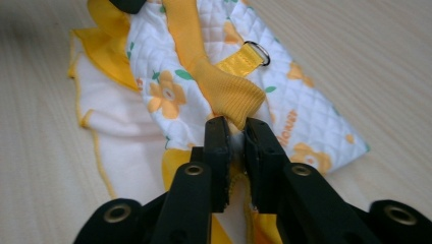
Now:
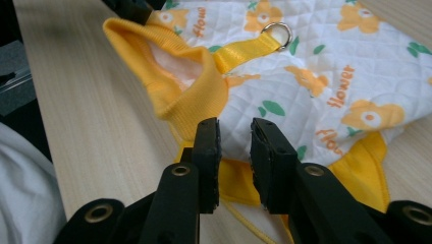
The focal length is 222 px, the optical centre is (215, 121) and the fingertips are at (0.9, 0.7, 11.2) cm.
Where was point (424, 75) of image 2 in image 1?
[343, 132]
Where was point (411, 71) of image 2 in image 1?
[335, 126]
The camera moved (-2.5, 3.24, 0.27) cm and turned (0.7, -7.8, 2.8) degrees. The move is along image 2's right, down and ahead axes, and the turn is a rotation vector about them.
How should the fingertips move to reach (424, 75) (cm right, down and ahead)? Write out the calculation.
In image 1: (343, 132)
Lens distortion: small
With the camera's turn undone = (343, 132) rotated by (-0.7, 7.8, -2.8) degrees = (388, 128)
Shift in y = 128 − 75 = 53 px
Pixels from centre = 128 − 121 = 7 px
Depth = (focal length × move down − pixels from centre × move ahead) ÷ shift = (222 × 3.24 − 7 × 0.27) ÷ 53 = (719.28 − 1.89) ÷ 53 = 717.39 ÷ 53 = 13.5 cm
Right of the camera = (x − centre x) × depth ÷ focal length = (424 − 215) × 13.5 ÷ 222 = 12.7 cm
Down from the camera = (y − centre y) × depth ÷ focal length = (75 − 121) × 13.5 ÷ 222 = -2.8 cm
Offset = (right, down, depth) − fingertips = (12.7, -2.8, 13.5) − (0.9, 0.7, 11.2) = (11.8, -3.5, 2.3) cm
Between the fingers? no
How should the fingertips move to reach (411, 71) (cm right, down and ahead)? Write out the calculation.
In image 1: (335, 126)
Lens distortion: small
With the camera's turn undone = (335, 126) rotated by (-0.7, 7.8, -2.8) degrees = (378, 122)
Shift in y = 122 − 71 = 51 px
Pixels from centre = 122 − 121 = 1 px
Depth = (focal length × move down − pixels from centre × move ahead) ÷ shift = (222 × 3.24 − 1 × 0.27) ÷ 51 = (719.28 − 0.27) ÷ 51 = 719.01 ÷ 51 = 14.1 cm
Right of the camera = (x − centre x) × depth ÷ focal length = (411 − 215) × 14.1 ÷ 222 = 12.4 cm
Down from the camera = (y − centre y) × depth ÷ focal length = (71 − 121) × 14.1 ÷ 222 = -3.2 cm
Offset = (right, down, depth) − fingertips = (12.4, -3.2, 14.1) − (0.9, 0.7, 11.2) = (11.5, -3.9, 2.9) cm
Between the fingers? no
